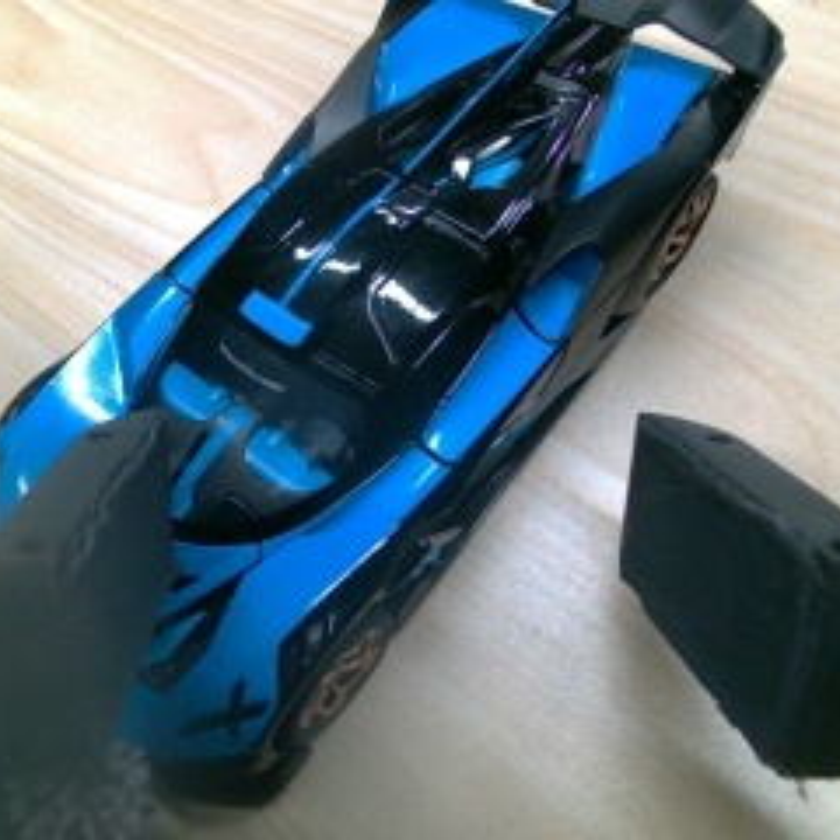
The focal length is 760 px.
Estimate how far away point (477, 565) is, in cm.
11.9
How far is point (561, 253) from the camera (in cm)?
11.0
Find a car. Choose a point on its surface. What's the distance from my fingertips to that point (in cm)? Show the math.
Where the fingertips would meet: at (391, 463), depth ≈ 11.2 cm
Car: at (362, 344), depth ≈ 10.4 cm
Forward = object depth - fingertip depth = 10.4 - 11.2 = -0.8 cm
Right of the fingertips ≈ -0.5 cm
Down from the fingertips ≈ -1.7 cm
Straight-line distance = sqrt(forward^2 + right^2 + down^2) = sqrt((-0.8)^2 + (-0.5)^2 + (-1.7)^2) = 1.9 cm
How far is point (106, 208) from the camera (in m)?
0.173
